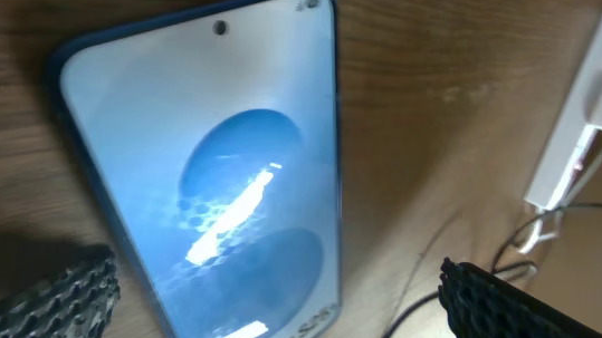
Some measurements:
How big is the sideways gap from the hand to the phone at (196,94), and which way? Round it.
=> 0.02 meters left
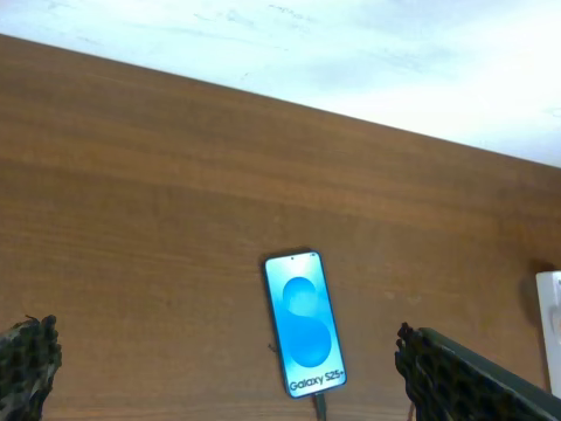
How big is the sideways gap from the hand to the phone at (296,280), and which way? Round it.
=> 0.07 meters right
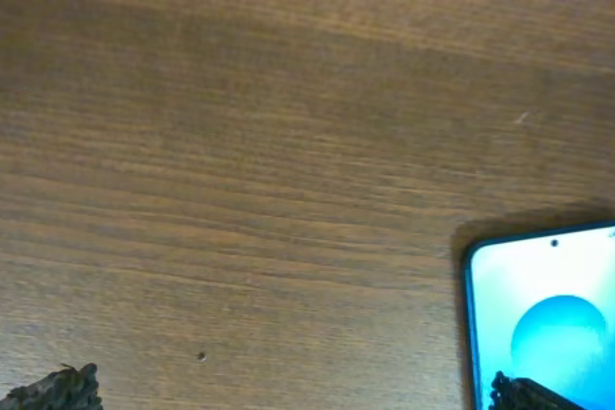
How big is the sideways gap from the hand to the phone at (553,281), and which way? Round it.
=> 0.11 meters right
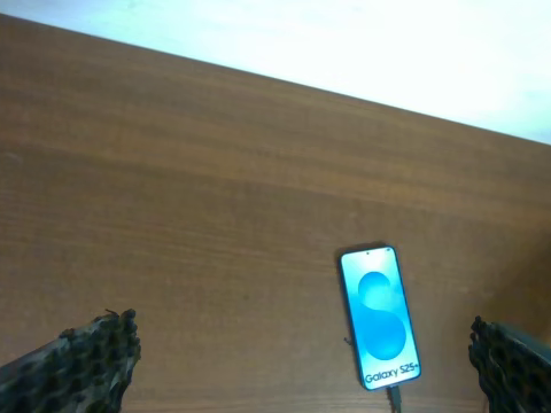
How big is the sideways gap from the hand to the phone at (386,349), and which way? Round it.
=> 0.09 meters right
